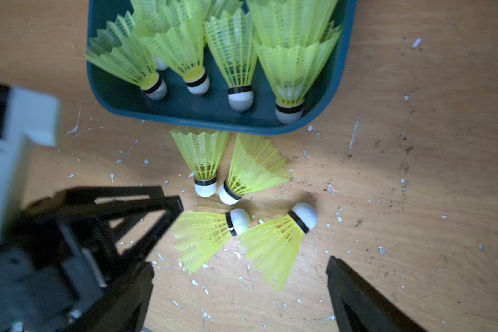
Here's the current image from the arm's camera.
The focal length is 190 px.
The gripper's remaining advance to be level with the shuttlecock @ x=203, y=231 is 0.093 meters.
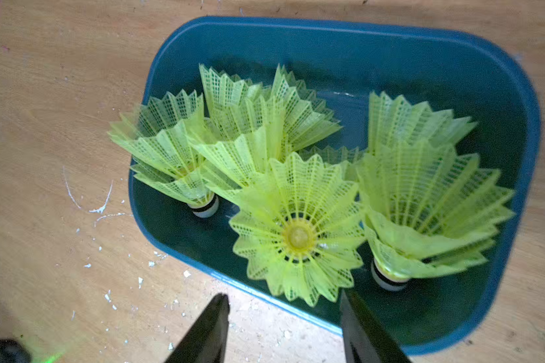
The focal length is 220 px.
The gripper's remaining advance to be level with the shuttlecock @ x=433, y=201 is 0.042 meters.
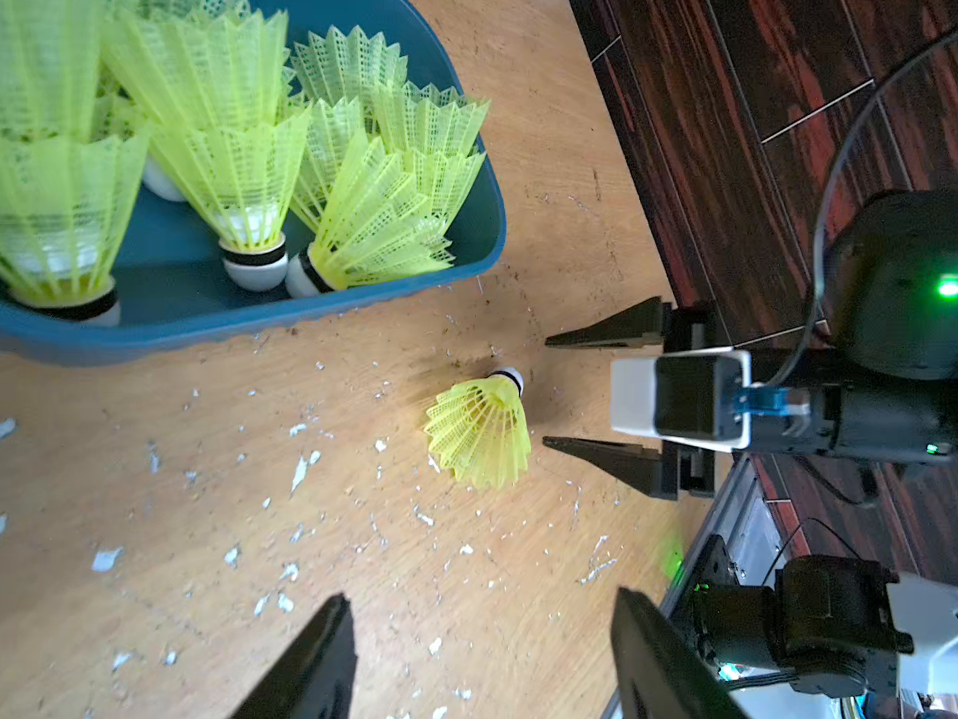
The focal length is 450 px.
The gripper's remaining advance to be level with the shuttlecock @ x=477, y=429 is 0.183 meters.
